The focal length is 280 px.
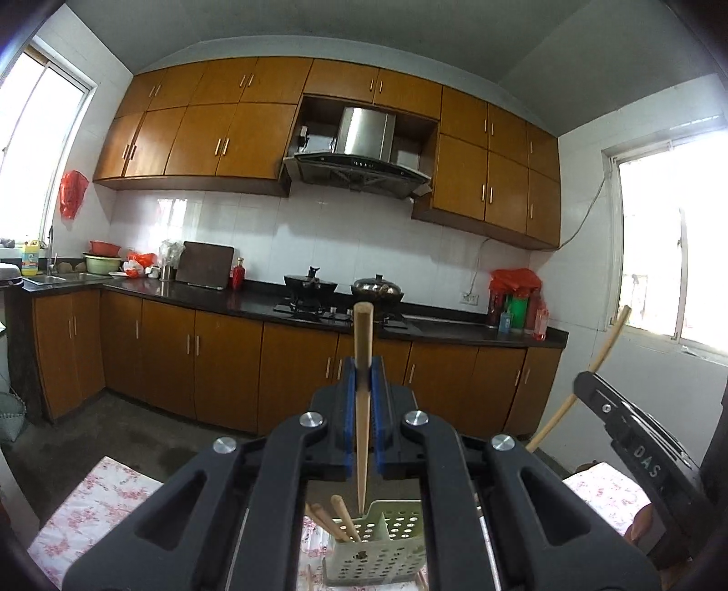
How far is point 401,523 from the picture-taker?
10.16 inches

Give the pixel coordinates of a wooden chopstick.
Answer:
[363,400]

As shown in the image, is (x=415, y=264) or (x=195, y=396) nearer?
(x=195, y=396)

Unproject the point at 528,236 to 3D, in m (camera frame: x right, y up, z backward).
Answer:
(1.159, 0.424, -1.678)

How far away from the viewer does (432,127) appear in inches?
62.80

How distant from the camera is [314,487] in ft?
3.56

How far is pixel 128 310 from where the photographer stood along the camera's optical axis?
1.18 meters

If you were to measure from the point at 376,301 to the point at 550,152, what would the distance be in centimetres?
187.4

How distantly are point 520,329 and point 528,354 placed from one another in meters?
0.39

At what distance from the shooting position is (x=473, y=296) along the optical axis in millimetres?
2034

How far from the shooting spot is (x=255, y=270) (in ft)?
5.95

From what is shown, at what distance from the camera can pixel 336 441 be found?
0.242 ft

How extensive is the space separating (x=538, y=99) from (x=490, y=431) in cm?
248.8

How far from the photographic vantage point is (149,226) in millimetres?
1670

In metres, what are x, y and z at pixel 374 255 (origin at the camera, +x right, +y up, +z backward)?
(0.083, 0.286, -1.912)

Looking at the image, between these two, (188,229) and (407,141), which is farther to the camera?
(407,141)

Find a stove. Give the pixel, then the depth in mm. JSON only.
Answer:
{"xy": [322, 312], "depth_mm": 1476}

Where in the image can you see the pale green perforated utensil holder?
[378, 553]

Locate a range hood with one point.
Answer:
(364, 155)

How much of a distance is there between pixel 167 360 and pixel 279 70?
1.92 metres
